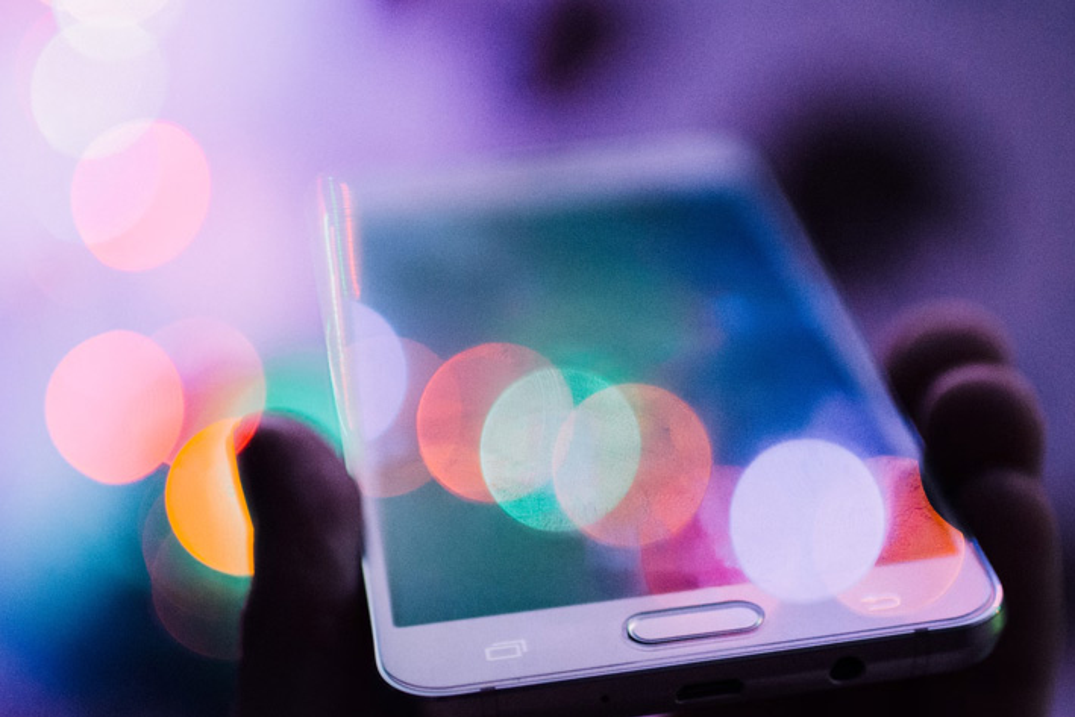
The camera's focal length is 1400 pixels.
### Distance of the smartphone at 626,447 from the lens (cm)? A rough figure will do. Say it as you would aloud.
twenty centimetres

